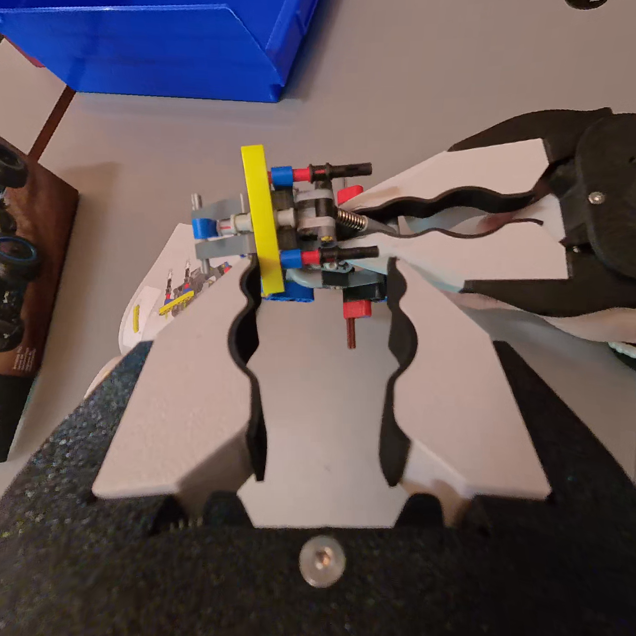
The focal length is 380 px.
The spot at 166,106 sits 398 mm from the camera.
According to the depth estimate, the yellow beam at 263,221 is 142 mm from the camera.
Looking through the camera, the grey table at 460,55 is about 327 mm away.
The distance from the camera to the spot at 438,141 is 311 mm.
